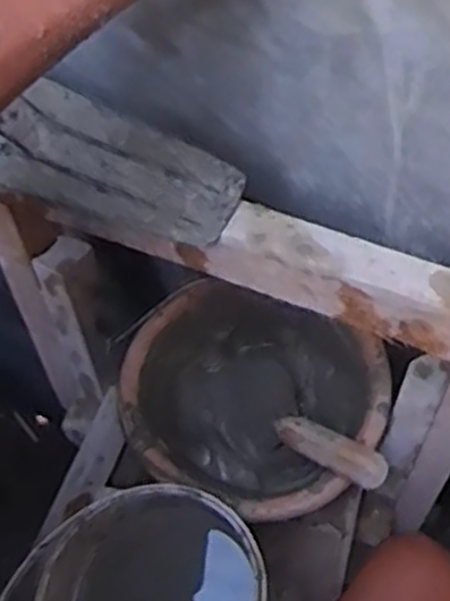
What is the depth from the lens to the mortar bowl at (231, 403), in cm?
84.8
